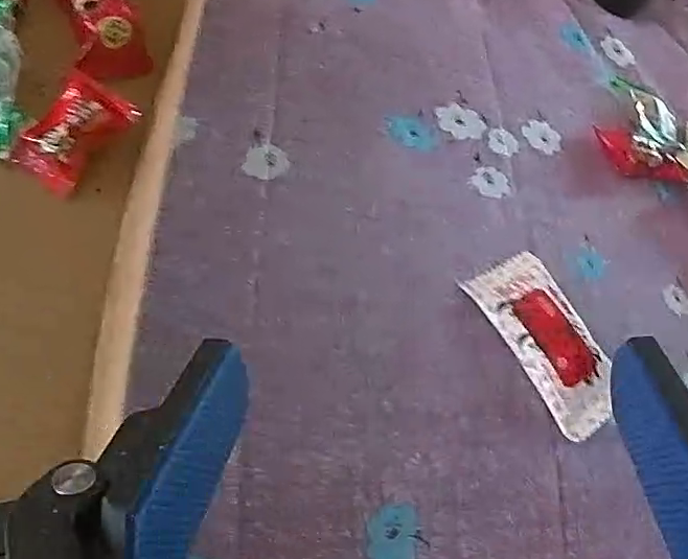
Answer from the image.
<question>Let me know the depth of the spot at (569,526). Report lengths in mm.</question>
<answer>Around 221 millimetres</answer>
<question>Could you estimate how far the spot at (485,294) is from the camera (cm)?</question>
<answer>Around 25.6 centimetres</answer>
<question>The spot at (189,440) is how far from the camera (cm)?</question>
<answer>Around 9.2 centimetres</answer>
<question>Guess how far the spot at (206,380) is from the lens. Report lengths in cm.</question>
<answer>Around 10.4 centimetres</answer>
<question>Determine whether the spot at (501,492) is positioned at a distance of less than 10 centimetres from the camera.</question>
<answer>Nope</answer>
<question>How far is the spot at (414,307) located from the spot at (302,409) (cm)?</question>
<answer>Around 6.1 centimetres</answer>
